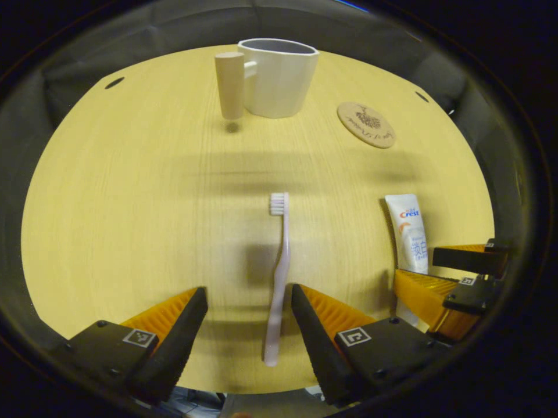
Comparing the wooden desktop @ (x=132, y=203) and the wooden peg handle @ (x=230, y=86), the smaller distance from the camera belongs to the wooden peg handle.
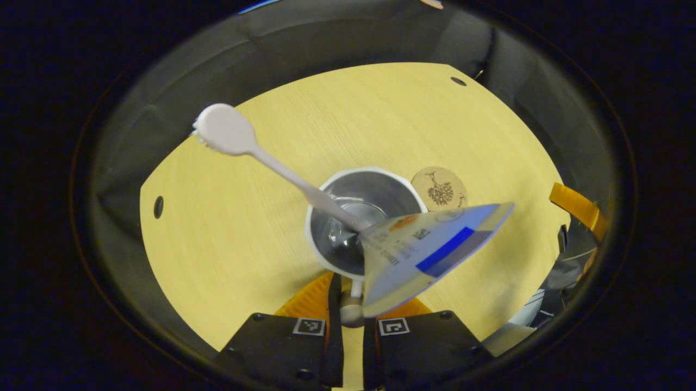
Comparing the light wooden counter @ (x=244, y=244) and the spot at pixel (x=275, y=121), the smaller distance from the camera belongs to the light wooden counter @ (x=244, y=244).
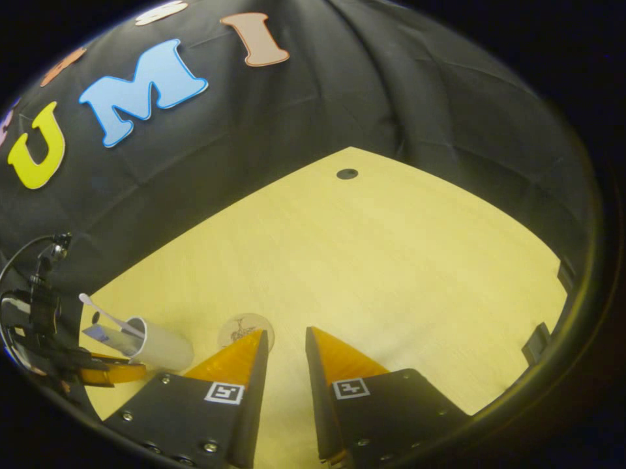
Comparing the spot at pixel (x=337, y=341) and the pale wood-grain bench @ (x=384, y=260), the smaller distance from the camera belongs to the spot at pixel (x=337, y=341).
